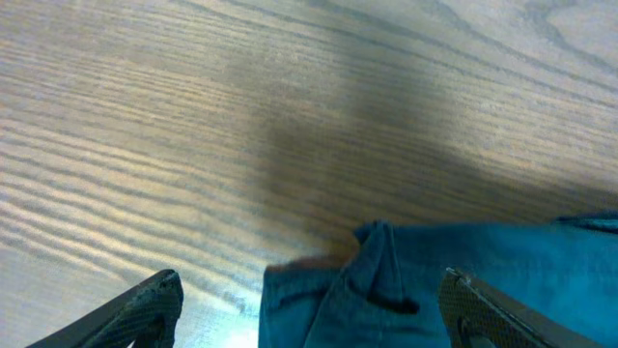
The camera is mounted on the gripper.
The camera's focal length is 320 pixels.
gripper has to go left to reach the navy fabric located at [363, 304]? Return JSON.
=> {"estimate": false}
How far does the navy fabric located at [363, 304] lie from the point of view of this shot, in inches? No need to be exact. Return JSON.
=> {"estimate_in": 7}
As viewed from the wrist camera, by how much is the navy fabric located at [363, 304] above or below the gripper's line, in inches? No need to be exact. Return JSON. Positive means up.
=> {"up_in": -3}
